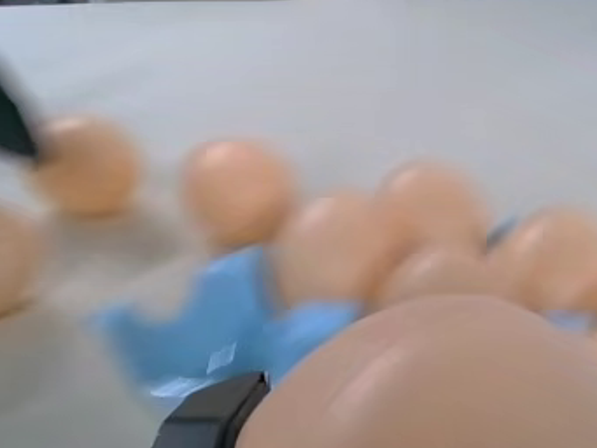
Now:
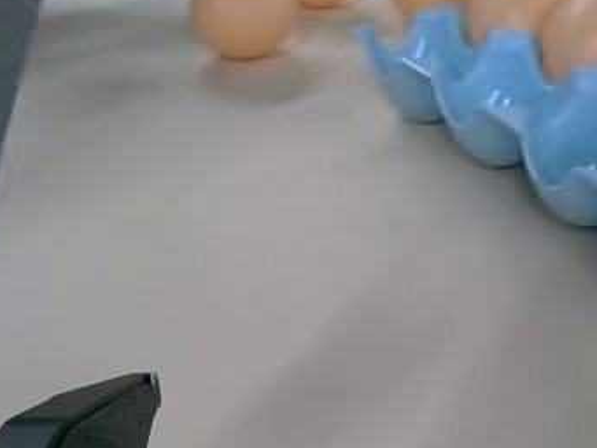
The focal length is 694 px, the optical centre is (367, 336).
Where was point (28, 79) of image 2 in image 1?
out of view
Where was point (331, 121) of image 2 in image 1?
[74, 443]
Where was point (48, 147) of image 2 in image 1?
out of view
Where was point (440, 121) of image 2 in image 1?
hidden
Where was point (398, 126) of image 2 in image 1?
hidden
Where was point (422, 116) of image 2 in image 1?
hidden
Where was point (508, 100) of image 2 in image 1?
hidden
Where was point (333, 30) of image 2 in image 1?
[107, 255]
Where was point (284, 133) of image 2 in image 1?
out of view
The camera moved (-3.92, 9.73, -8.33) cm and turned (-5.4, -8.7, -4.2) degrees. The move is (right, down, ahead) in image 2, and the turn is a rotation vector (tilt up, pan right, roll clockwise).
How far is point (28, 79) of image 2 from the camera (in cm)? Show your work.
Same point in image 1: out of view, so can't triangulate
Depth ≈ 31.0 cm
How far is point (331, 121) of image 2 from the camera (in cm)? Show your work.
Same point in image 1: (74, 443)
Lens distortion: small
With the camera's turn undone = (74, 443) rotated by (5.4, 8.7, 4.2) degrees = (189, 356)
Shift in y = 356 − 121 = 235 px
Pixels from centre = 356 − 336 = 20 px
Depth = (focal length × move down − pixels from centre × move ahead) / shift = (694 × 9.73 − 20 × (-8.33)) / 235 = (6752.62 − (-166.6)) / 235 = 6919.22 / 235 = 29.4 cm
